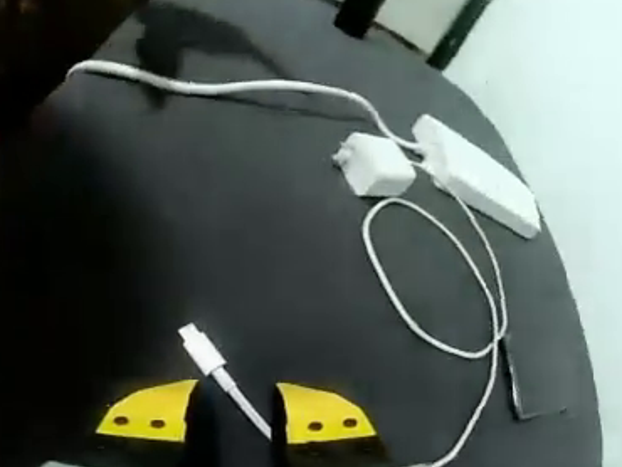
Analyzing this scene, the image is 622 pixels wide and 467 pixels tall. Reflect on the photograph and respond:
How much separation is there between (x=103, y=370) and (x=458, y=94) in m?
0.840

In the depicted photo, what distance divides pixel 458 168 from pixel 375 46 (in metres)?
0.390

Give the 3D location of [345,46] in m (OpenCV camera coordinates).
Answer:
(0.065, -0.289, 0.500)

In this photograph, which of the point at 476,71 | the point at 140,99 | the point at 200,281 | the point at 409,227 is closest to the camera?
the point at 200,281

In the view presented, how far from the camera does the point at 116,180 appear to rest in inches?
6.43

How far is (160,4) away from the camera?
1.018 feet

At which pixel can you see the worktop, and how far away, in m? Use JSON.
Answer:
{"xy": [126, 202], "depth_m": 0.160}

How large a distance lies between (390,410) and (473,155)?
0.315m

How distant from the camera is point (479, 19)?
83.9cm

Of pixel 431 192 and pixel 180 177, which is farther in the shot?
pixel 431 192

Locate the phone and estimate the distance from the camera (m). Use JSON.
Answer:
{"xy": [527, 378], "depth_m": 0.255}

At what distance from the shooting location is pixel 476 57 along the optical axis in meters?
0.847

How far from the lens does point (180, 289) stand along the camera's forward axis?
0.151 meters

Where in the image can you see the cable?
(496, 318)

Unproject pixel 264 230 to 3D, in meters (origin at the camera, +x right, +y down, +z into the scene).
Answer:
(-0.026, -0.001, 0.198)

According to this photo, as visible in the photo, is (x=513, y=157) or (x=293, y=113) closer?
(x=293, y=113)

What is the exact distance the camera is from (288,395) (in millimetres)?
99

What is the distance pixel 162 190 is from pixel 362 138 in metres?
0.156

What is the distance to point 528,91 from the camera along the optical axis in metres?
0.657

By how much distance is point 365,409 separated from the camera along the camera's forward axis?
6.55 inches
